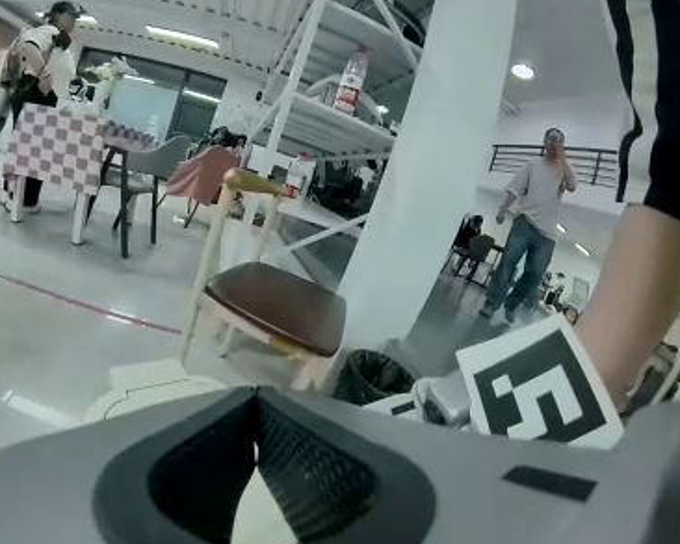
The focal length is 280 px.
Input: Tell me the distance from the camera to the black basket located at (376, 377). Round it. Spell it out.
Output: one hundred three centimetres
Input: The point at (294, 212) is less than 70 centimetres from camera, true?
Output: no
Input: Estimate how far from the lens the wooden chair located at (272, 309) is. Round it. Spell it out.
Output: sixty-five centimetres
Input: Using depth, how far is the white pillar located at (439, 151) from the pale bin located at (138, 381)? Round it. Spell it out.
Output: one hundred six centimetres
